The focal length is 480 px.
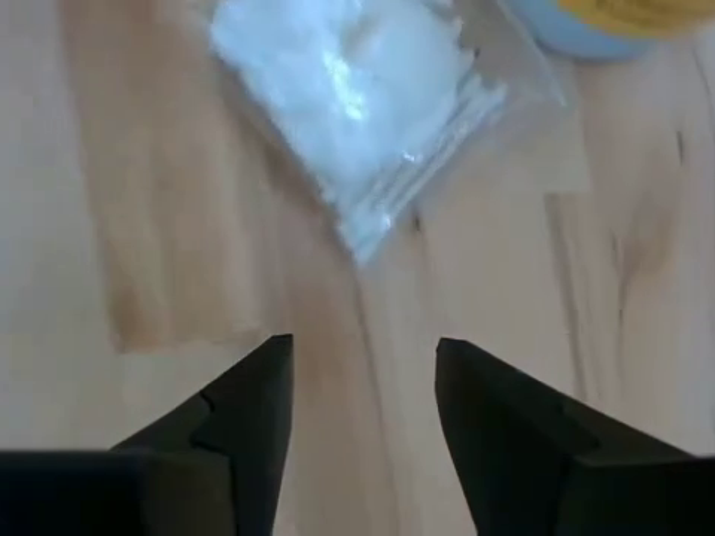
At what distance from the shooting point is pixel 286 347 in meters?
0.096

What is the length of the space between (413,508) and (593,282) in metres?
0.108

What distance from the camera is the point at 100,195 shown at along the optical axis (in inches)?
5.58

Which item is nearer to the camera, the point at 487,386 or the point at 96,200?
the point at 487,386

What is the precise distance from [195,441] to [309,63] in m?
0.111

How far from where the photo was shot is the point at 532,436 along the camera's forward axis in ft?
0.223

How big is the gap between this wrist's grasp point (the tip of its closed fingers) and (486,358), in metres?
0.027

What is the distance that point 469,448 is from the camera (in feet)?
0.287

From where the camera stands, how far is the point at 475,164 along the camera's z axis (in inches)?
7.03

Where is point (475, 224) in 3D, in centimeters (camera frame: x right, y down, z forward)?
(4.2, -1.6, 17.8)

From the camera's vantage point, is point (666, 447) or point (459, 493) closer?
point (666, 447)

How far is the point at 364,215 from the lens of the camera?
0.147 m

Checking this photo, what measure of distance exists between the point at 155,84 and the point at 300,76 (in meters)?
0.049

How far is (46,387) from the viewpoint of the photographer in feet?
0.449

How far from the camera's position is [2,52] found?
0.441ft

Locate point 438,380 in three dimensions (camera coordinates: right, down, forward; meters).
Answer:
(0.017, 0.024, 0.104)

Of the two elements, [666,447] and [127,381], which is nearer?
[666,447]

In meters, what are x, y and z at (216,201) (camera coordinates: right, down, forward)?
(-0.045, -0.021, 0.152)

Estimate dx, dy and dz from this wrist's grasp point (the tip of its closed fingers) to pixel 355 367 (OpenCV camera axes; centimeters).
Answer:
(-0.3, 1.5, 5.5)

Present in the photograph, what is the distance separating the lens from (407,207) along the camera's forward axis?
0.171 m

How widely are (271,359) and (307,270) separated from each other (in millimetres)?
73

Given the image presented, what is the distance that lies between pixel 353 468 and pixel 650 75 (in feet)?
0.626

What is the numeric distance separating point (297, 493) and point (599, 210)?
0.153m

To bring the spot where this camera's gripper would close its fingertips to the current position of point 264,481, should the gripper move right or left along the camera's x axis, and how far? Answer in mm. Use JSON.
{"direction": "left", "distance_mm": 17}

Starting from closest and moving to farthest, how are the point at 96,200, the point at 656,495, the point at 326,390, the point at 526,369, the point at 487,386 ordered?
the point at 656,495, the point at 487,386, the point at 96,200, the point at 326,390, the point at 526,369

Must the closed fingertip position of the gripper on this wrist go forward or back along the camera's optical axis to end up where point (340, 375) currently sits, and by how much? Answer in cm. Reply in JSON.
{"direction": "forward", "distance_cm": 5.3}

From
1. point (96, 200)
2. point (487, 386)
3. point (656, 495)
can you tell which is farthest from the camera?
point (96, 200)
